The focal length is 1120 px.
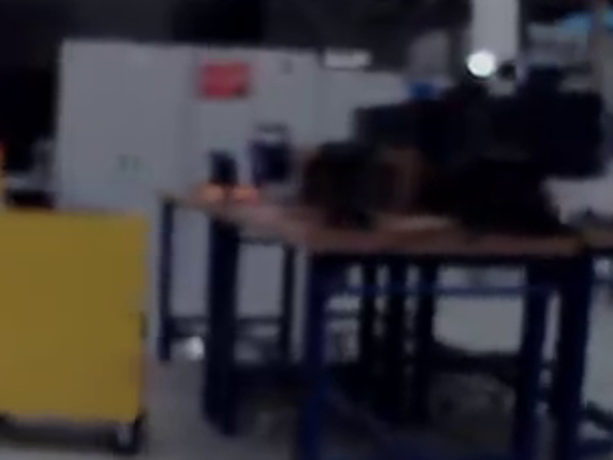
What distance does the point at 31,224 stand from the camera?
393.3cm

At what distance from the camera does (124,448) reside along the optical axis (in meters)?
4.23

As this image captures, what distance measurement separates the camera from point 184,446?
4.22m

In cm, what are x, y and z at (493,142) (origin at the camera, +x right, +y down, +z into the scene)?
(60.7, -28.5, 359.0)

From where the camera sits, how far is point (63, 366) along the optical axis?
4.00 meters

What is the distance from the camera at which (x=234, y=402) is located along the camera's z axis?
460.6 cm

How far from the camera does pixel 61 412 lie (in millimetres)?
4011

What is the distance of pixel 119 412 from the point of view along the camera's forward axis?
13.207 feet

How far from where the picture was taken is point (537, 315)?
3.45 metres

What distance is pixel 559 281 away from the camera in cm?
341.3
